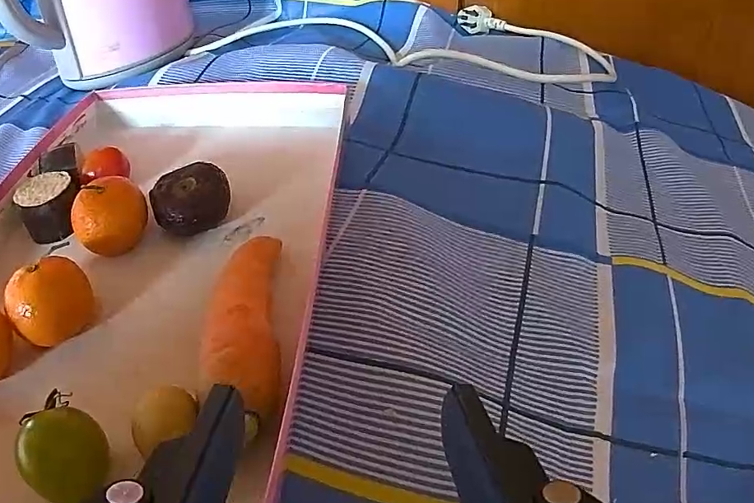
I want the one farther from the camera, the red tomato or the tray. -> The tray
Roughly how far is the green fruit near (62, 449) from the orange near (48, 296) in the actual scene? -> 7.1 centimetres
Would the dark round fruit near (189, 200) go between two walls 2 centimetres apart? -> No
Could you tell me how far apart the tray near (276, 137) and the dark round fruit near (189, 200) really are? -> 9.5 centimetres
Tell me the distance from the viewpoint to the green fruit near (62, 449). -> 13.3 centimetres
